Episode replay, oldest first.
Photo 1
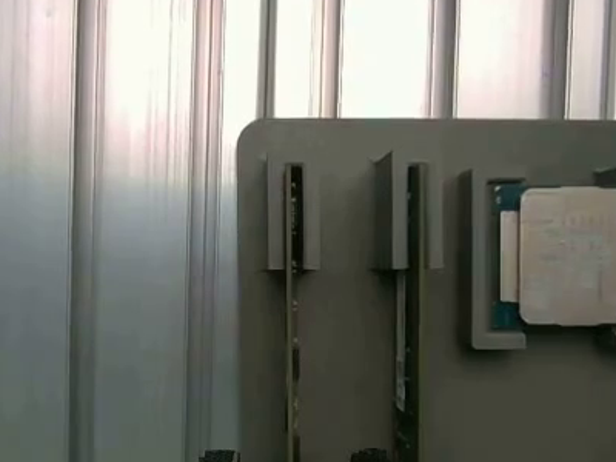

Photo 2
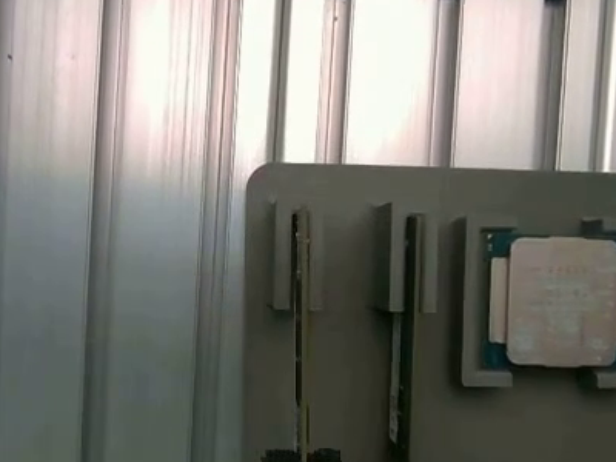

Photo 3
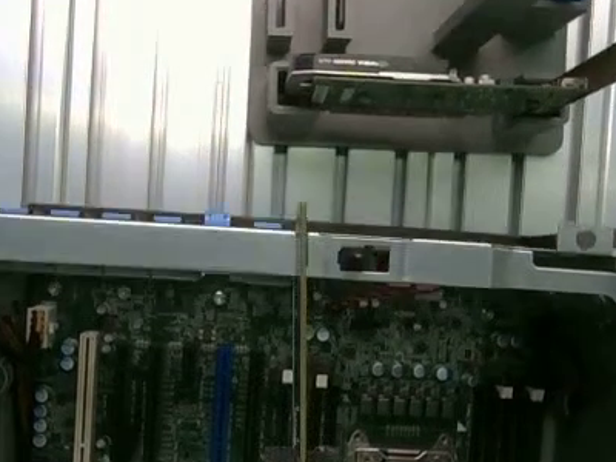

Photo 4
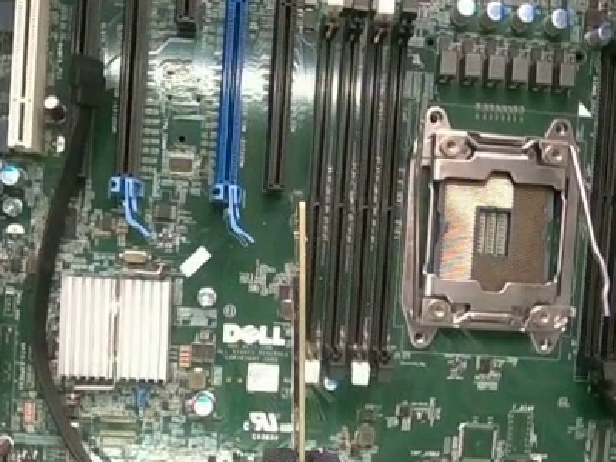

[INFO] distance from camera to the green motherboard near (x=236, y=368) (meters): 0.253
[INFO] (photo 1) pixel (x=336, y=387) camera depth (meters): 0.197
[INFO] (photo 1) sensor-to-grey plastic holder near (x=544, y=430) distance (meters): 0.203
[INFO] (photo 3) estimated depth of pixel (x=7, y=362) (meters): 0.309
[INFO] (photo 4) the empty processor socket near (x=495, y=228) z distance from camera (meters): 0.269
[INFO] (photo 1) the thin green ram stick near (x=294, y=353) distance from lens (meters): 0.187
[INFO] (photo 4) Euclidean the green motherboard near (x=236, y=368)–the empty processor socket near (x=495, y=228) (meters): 0.127
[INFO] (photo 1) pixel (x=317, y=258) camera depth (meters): 0.178
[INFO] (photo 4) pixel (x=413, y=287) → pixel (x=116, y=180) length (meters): 0.130
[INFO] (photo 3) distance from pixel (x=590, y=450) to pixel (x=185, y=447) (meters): 0.238
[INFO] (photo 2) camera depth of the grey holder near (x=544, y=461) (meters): 0.216
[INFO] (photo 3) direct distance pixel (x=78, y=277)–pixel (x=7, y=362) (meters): 0.068
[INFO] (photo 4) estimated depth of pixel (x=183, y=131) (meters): 0.255
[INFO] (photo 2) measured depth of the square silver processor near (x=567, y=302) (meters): 0.207
